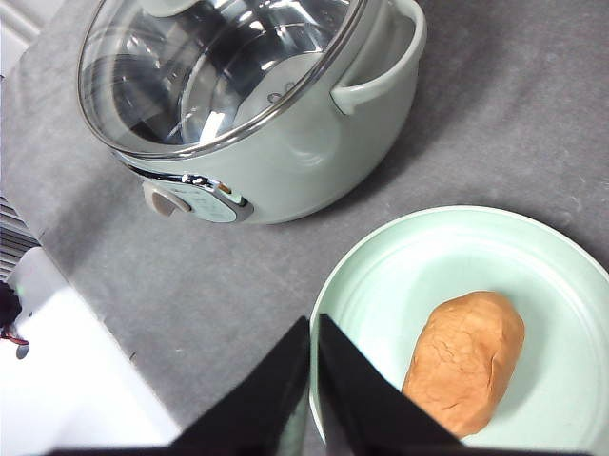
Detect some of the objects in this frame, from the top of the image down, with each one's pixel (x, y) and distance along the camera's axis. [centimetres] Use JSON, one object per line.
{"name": "glass pot lid", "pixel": [160, 79], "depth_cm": 39.6}
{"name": "light green plate", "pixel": [383, 292], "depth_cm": 31.8}
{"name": "brown bread roll", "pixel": [467, 351], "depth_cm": 23.8}

